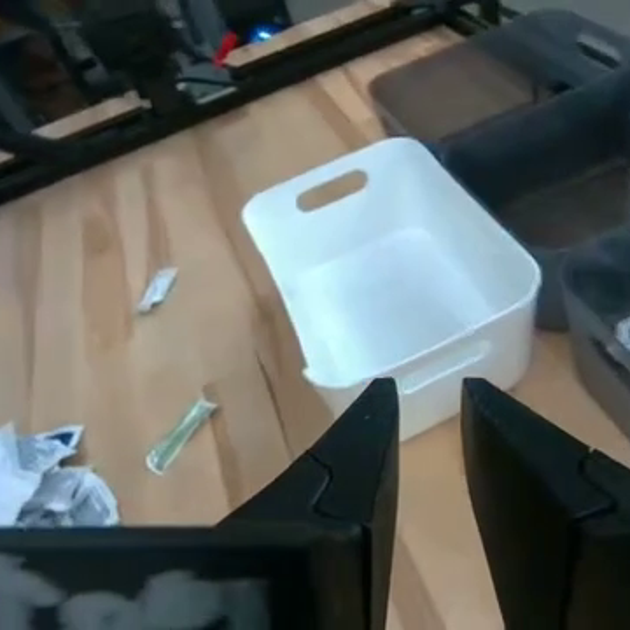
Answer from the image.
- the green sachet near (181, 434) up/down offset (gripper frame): Down by 15.6 centimetres.
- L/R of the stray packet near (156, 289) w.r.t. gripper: Left.
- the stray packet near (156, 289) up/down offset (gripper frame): Down by 9.8 centimetres.
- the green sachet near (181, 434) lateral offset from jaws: Left by 15.0 centimetres.
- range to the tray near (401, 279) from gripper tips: 32.7 centimetres.
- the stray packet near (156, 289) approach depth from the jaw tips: 36.8 centimetres.
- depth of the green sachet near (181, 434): 38.2 centimetres.
